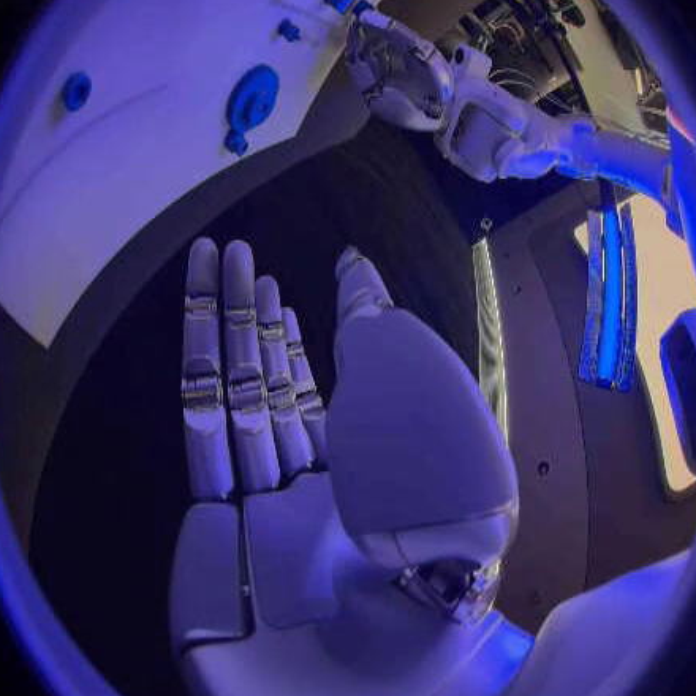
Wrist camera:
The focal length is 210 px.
Looking at this photo, what's the depth of the spot at (299, 109)?
(A) 111 mm
(B) 235 mm
(B)

Looking at this photo, what's the depth of the spot at (516, 231)?
(A) 1035 mm
(B) 1824 mm
(B)

Looking at this photo, what's the depth of the spot at (279, 130)?
(A) 125 mm
(B) 65 mm
(C) 238 mm
(C)

Looking at this photo, what's the depth of the spot at (220, 151)?
(A) 170 mm
(B) 116 mm
(A)

Looking at this photo, what's the depth of the spot at (495, 209)?
(A) 3111 mm
(B) 2000 mm
(B)

Looking at this photo, what's the depth of the spot at (211, 198)?
(A) 339 mm
(B) 232 mm
(B)

